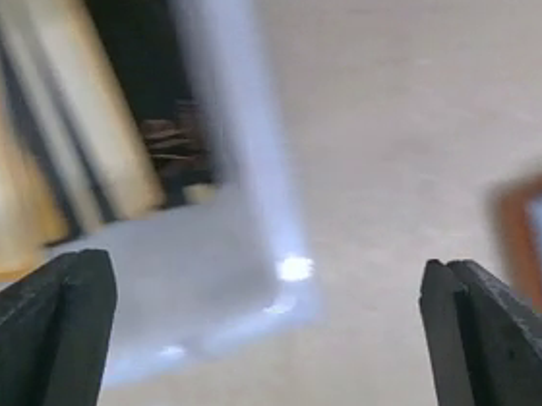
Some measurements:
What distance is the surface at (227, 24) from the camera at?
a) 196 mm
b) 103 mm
a
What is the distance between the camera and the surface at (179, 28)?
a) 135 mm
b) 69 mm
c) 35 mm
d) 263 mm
d
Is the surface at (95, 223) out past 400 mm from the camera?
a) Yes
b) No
b
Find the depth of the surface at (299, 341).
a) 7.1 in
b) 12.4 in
b
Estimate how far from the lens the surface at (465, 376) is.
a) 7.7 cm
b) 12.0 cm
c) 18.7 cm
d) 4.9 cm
b
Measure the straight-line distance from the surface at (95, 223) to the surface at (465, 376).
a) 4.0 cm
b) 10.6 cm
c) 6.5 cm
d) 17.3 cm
d
